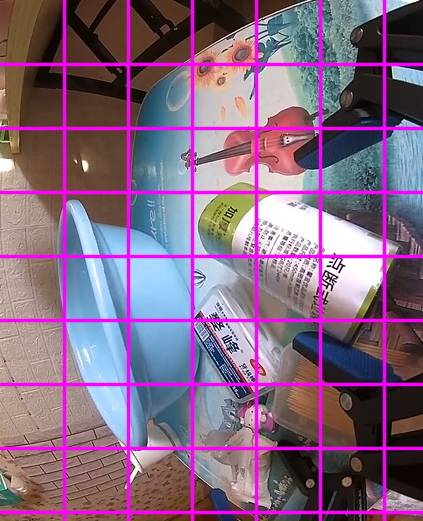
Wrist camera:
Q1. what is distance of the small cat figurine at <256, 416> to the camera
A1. approx. 6.2 inches

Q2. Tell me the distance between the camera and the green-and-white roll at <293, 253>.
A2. approx. 3.6 inches

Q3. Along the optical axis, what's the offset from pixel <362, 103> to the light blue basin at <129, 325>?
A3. approx. 3.6 inches

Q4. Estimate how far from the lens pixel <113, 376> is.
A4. approx. 11.2 inches

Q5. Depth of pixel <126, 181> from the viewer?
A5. approx. 26.9 inches

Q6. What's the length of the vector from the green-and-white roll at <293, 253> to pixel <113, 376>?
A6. approx. 11.8 inches

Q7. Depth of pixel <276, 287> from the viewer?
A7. approx. 4.0 inches

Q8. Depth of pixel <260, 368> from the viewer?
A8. approx. 5.4 inches

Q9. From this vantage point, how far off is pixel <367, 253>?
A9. approx. 3.0 inches

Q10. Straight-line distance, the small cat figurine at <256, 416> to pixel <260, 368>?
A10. approx. 2.2 inches

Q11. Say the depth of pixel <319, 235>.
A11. approx. 3.5 inches

